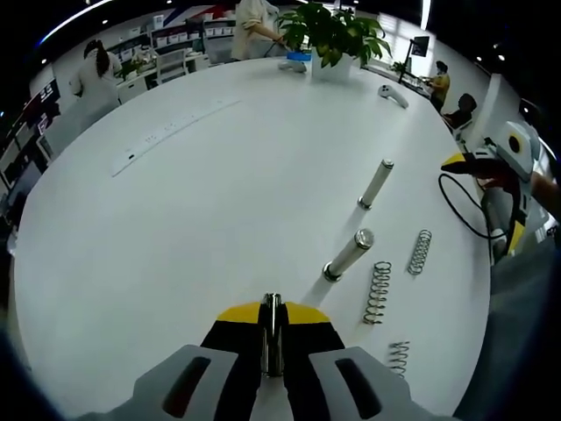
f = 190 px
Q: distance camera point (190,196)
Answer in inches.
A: roughly 7.0 in
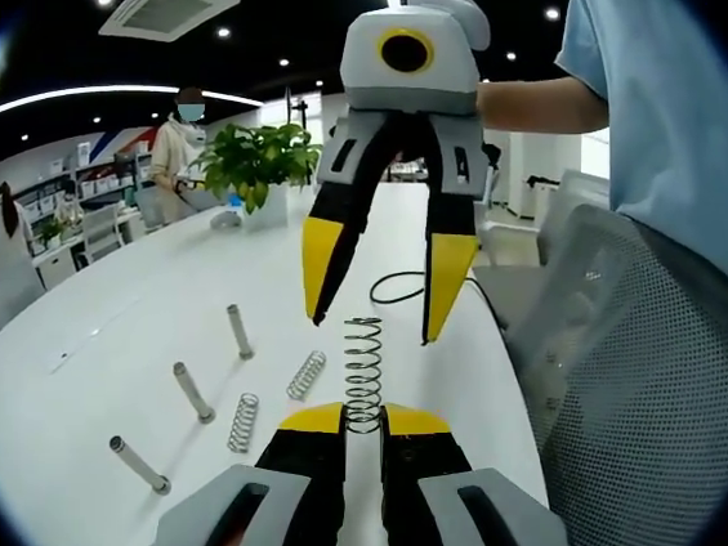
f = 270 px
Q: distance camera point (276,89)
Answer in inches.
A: roughly 173.0 in
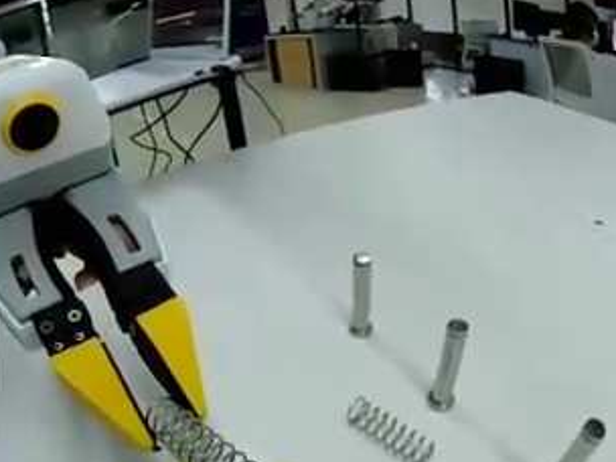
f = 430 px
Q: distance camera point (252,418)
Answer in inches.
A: roughly 8.9 in
